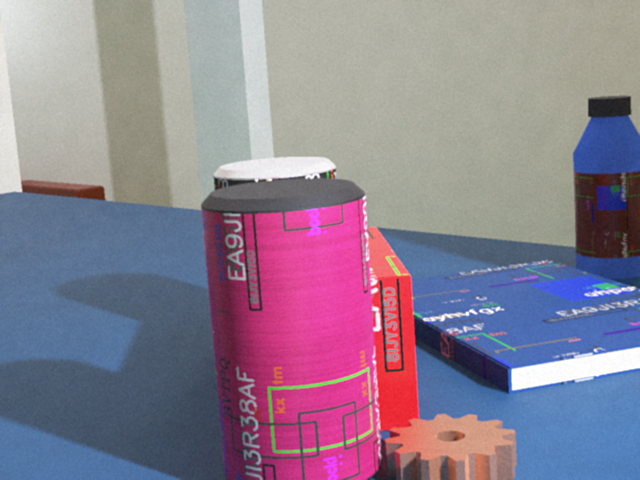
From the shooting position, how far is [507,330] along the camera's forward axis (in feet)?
1.950

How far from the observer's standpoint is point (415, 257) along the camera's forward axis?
0.886m

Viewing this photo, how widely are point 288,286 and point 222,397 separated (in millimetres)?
60

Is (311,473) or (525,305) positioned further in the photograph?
(525,305)

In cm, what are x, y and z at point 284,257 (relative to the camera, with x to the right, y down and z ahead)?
(-1.3, 0.7, 39.7)

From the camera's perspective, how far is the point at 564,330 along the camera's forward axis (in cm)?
58.6

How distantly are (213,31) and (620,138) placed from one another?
1.199 meters

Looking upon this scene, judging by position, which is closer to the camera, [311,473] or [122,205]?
[311,473]

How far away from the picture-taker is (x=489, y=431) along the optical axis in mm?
441

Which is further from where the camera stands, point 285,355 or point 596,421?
point 596,421

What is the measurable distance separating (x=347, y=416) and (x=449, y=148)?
2.826 meters

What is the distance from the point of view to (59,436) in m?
0.515

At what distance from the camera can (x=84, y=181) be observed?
9.197 ft

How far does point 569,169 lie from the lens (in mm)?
3364

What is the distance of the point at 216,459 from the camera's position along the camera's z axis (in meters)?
0.471

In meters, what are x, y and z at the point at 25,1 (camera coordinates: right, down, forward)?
(-0.746, -0.604, 2.686)

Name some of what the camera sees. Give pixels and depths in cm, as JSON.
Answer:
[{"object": "bottle", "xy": [608, 191], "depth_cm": 74.9}, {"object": "gear", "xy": [451, 450], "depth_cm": 42.3}]

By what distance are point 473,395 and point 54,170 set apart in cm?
238.2
